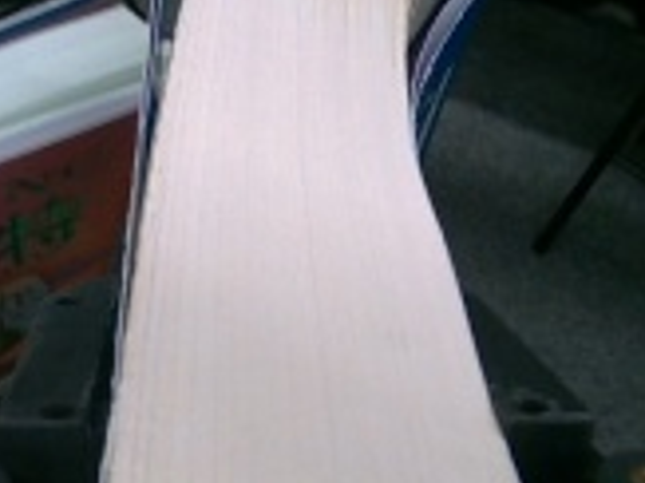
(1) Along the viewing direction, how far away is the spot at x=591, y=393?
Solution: 1.333 m
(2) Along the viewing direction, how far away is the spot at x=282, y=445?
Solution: 0.074 m
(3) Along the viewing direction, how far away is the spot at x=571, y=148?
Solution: 1.735 m
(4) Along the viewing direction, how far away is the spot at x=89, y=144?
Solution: 0.181 m
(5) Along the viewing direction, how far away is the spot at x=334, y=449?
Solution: 0.075 m
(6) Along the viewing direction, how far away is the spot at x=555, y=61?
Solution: 1.930 m
